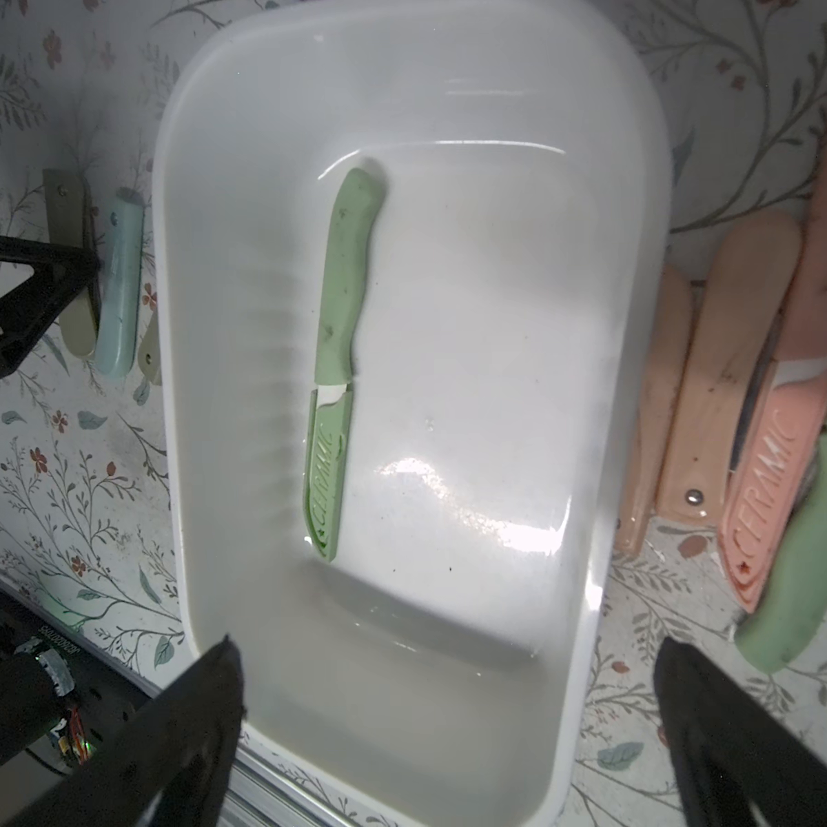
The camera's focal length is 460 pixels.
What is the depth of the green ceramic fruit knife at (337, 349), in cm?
20.3
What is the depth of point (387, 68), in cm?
15.5
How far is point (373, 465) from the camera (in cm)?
22.1
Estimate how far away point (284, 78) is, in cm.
15.9
